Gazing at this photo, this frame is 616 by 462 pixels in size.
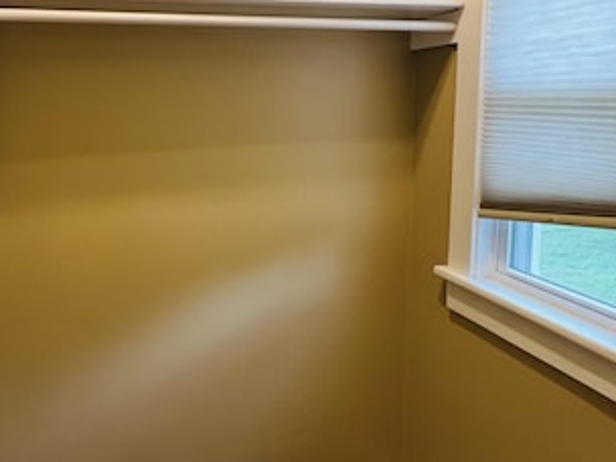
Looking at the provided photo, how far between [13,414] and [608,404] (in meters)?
1.57

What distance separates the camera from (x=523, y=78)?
1.38m

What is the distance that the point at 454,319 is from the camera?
1.73 metres

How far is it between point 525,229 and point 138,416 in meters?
1.31

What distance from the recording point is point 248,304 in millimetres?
1730

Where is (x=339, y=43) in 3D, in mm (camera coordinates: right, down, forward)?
(93, -622, 1615)

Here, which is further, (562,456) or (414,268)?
(414,268)

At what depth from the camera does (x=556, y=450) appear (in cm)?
146

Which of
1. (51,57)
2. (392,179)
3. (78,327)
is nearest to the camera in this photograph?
(51,57)

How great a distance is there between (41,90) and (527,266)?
147cm

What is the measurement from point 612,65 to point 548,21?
0.21 meters

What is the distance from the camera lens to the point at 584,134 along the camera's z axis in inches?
49.5

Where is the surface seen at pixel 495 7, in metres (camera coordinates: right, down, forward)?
(0.50, -0.63, 1.42)

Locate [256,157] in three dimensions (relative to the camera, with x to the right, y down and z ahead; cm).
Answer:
(-18, -25, 161)

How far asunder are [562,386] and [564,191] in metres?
0.46

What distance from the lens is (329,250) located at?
5.91 ft

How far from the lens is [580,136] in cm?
127

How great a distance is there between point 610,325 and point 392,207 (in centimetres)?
72

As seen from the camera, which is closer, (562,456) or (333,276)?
(562,456)

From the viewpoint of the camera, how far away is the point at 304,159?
1.68 meters

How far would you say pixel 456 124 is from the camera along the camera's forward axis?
62.4 inches

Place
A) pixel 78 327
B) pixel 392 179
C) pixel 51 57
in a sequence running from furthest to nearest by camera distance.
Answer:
pixel 392 179
pixel 78 327
pixel 51 57

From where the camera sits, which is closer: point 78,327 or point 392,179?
point 78,327
